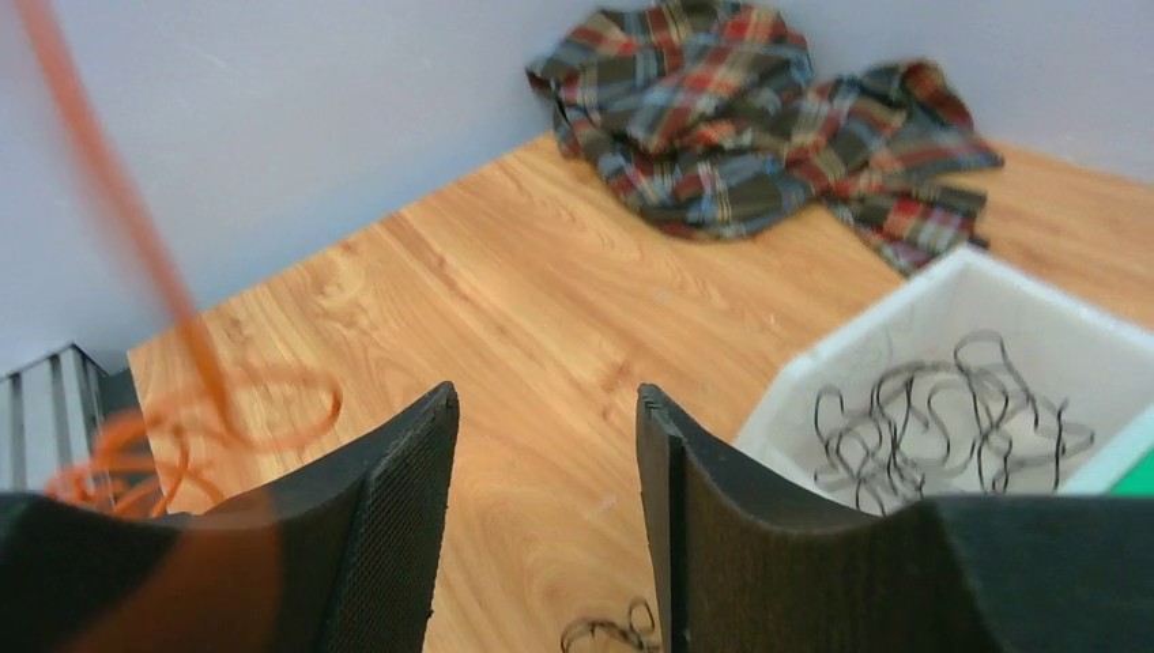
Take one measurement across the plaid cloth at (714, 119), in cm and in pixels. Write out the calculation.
True size ≈ 45.0 cm
Endpoints: (537, 90), (993, 166)
Size in the image = sqrt((993 - 537)^2 + (166 - 90)^2) = 462 px
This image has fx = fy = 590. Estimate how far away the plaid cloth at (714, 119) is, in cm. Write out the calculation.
Distance from the camera = focal length * true size / size in the image = 590 * 45.0 / 462 = 57.5 cm
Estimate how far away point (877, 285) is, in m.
0.42
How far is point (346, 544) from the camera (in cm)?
7.2
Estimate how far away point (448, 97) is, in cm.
61.3
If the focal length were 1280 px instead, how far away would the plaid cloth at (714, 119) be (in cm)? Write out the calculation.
Distance from the camera = focal length * true size / size in the image = 1280 * 45.0 / 462 = 124.7 cm
